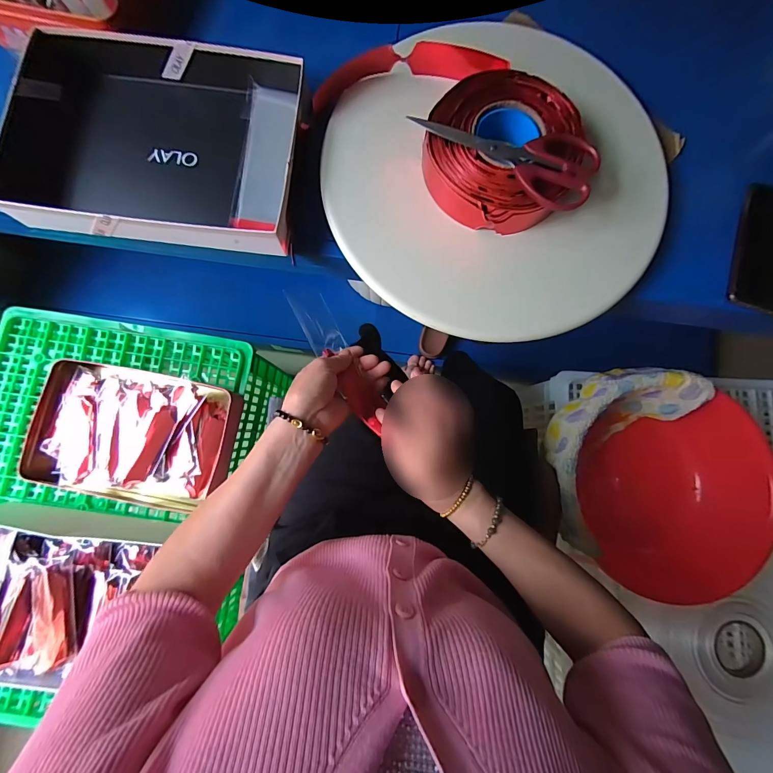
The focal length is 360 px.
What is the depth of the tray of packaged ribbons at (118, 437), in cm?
59.5
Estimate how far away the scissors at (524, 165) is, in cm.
37.8
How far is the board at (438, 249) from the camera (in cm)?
41.4
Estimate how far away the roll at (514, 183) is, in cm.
40.4
